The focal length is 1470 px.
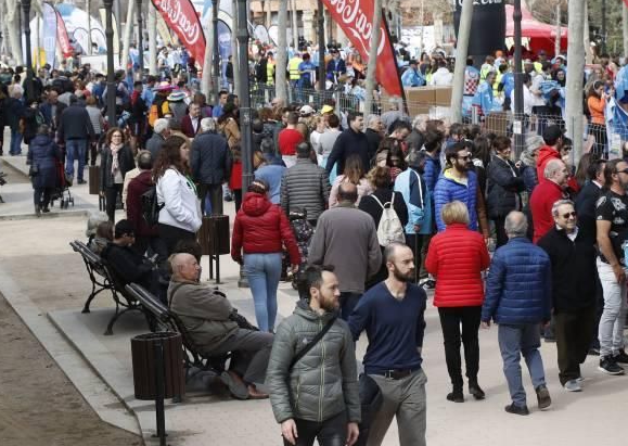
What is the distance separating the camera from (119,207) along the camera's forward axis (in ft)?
76.1

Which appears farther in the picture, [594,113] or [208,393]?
[594,113]

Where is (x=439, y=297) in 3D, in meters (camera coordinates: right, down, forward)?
(0.96, 0.57, 11.17)

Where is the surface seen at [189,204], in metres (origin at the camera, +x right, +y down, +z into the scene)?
(-1.26, -0.19, 14.86)

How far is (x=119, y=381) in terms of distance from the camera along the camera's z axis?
1260cm

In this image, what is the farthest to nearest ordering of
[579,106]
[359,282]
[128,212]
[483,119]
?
[483,119] > [579,106] > [128,212] > [359,282]

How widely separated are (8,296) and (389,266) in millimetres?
9664

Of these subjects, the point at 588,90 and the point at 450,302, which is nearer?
the point at 450,302

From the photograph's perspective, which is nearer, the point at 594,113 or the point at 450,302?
the point at 450,302

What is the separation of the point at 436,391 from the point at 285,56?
20079 millimetres

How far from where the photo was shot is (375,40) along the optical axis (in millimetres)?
23503

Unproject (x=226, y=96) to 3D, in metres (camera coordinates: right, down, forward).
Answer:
(-1.61, -2.33, 26.88)

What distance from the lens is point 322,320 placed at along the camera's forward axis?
7.69 meters

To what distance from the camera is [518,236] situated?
1098 cm

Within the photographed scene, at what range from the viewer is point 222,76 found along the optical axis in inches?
1798

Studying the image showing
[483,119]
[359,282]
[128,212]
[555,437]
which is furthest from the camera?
[483,119]

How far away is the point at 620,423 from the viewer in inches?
419

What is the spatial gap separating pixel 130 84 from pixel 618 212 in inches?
1138

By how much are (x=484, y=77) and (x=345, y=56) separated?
19.7 metres

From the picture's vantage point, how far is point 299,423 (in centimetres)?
775

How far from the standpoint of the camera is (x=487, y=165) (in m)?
15.9

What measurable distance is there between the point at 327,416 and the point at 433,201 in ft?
25.8

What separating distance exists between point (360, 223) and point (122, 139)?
857cm
